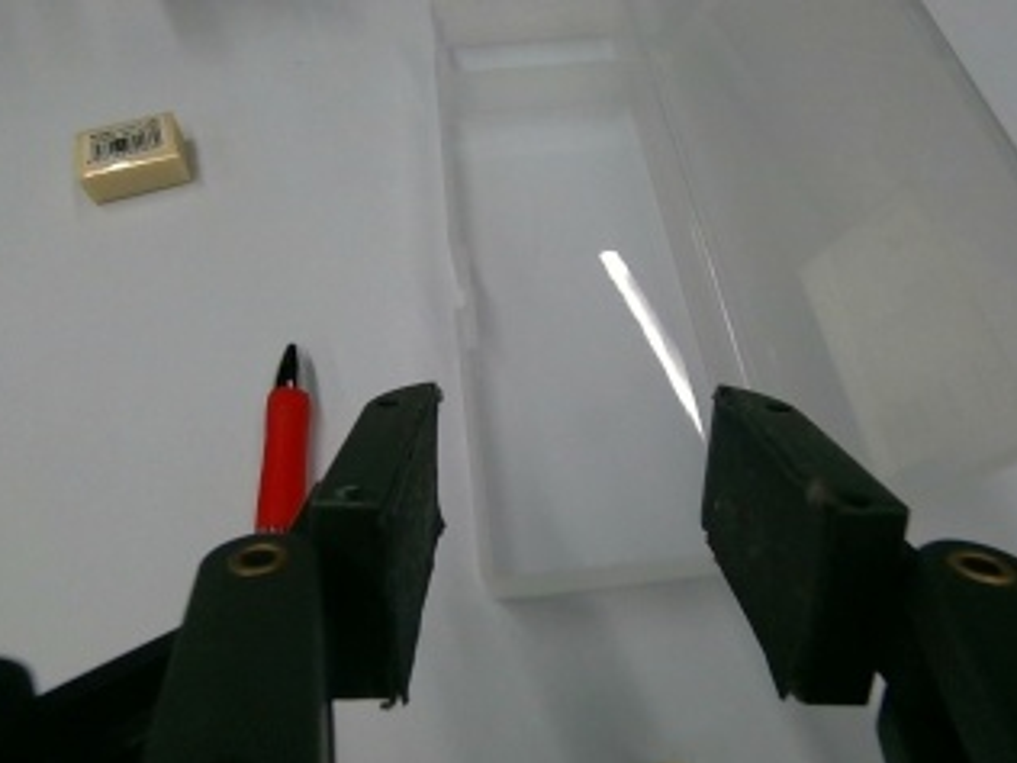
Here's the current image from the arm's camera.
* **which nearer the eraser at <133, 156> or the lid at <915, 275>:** the lid
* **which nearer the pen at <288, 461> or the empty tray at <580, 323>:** the pen
